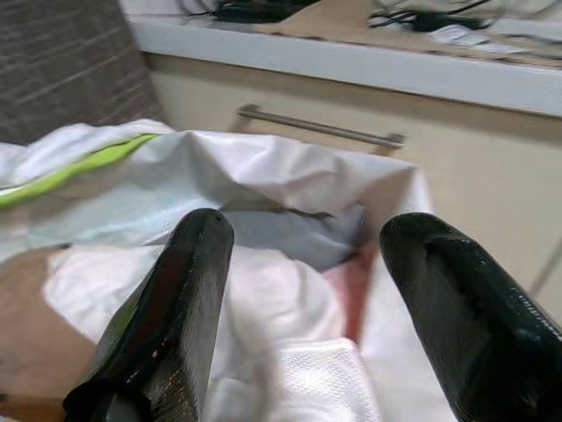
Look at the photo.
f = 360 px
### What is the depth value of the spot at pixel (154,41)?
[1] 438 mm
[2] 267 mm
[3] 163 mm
1

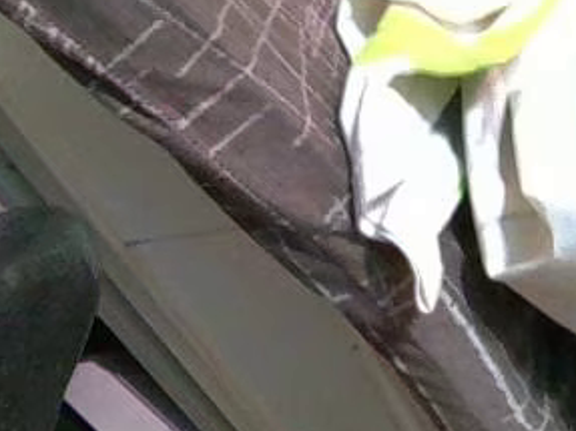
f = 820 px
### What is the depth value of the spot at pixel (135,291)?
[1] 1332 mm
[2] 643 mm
2

